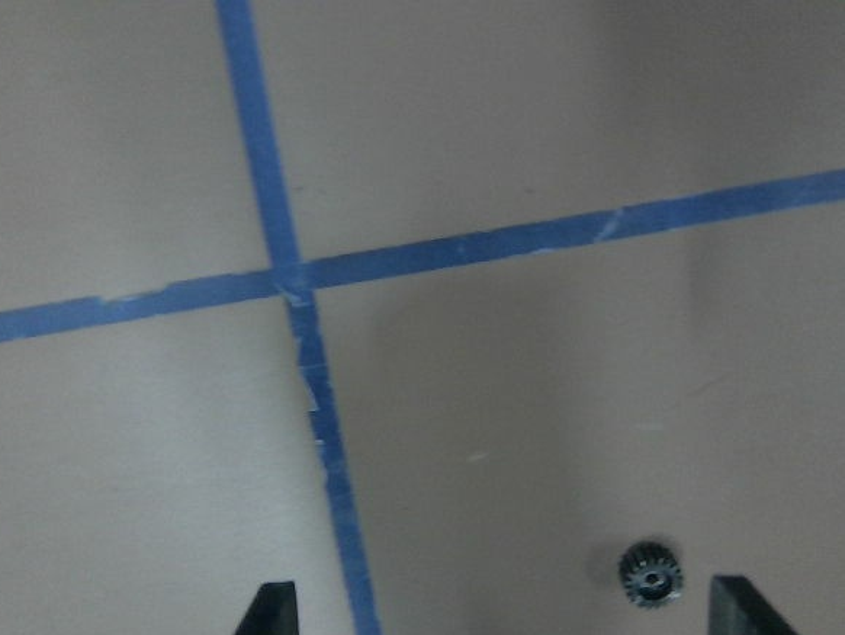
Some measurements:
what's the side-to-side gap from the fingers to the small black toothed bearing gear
6.3 cm to the right.
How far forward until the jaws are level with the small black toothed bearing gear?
8.7 cm.
